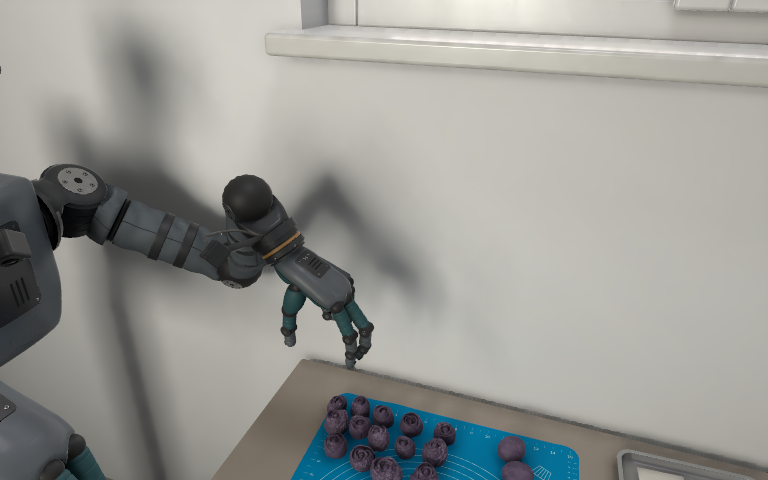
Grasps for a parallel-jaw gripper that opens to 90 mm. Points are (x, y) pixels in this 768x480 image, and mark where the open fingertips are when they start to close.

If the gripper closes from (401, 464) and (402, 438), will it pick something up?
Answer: Yes

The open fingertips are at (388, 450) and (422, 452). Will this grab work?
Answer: No

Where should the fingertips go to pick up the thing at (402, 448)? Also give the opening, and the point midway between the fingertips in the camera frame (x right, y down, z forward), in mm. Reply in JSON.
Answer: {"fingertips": [[388, 455], [419, 444]], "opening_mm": 54, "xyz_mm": [32, 325, 825]}

